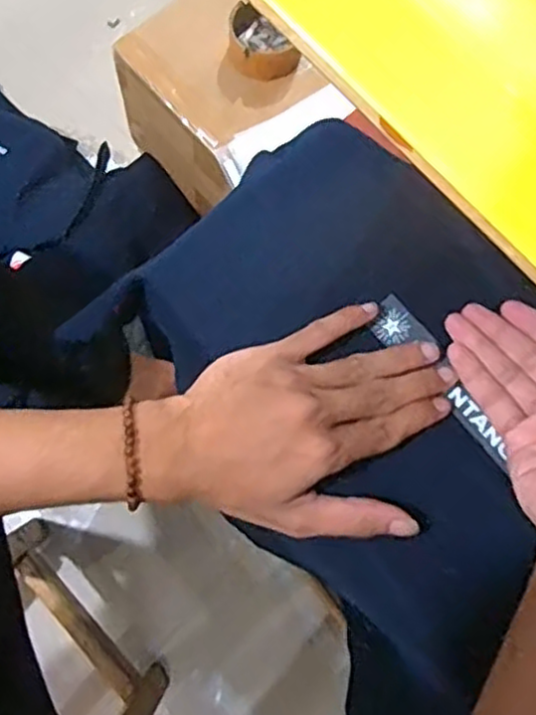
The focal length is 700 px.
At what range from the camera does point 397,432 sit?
0.423 m

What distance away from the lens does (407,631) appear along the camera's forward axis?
2.850 ft

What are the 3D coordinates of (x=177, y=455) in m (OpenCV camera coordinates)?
(-0.053, 0.052, 0.408)

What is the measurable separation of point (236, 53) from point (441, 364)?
1.487 ft

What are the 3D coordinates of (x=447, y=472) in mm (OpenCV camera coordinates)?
(200, 121, 863)

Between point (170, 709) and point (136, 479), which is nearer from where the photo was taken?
point (136, 479)

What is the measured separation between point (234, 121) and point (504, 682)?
1.831 feet

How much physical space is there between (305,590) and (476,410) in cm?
78.1

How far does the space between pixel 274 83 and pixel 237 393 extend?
445 millimetres

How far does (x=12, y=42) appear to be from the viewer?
184.8cm

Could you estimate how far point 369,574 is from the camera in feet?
2.895

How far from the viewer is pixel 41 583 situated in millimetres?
999

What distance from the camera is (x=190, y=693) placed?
43.99 inches

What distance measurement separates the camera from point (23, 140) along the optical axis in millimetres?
1125

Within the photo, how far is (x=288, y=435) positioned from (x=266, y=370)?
0.134ft

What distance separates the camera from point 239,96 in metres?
0.725

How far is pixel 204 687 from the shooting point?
1.120 metres

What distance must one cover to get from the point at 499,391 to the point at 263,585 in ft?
2.660

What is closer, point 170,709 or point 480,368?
point 480,368

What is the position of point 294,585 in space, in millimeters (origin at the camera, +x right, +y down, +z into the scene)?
(33, 332, 1161)
